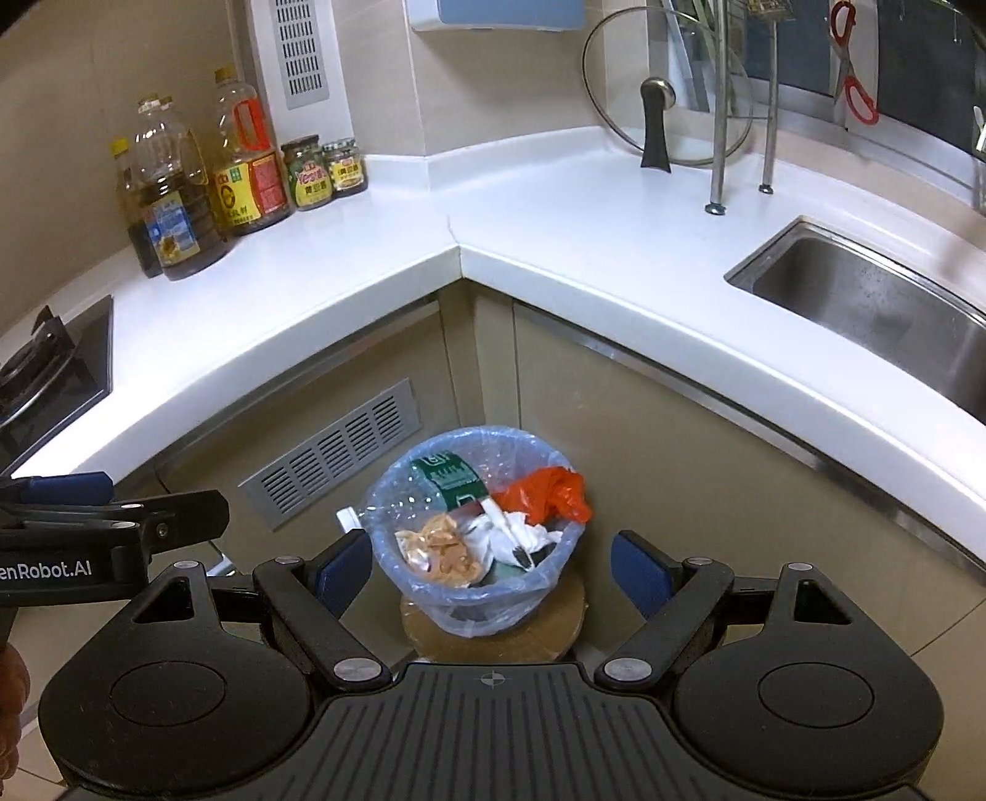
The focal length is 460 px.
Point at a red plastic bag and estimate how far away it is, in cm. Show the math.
Position in the image: (549, 493)
Opposite edges: (540, 469), (542, 523)
Size in pixels = sqrt((542 - 540)^2 + (523 - 469)^2) = 54 px
Physical size: about 6.0 cm
Distance = focal length * physical size / size in pixels = 460 * 6.0 / 54 = 51.1 cm
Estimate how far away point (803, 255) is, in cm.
50.5
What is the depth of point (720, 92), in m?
0.389
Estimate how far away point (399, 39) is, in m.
0.467
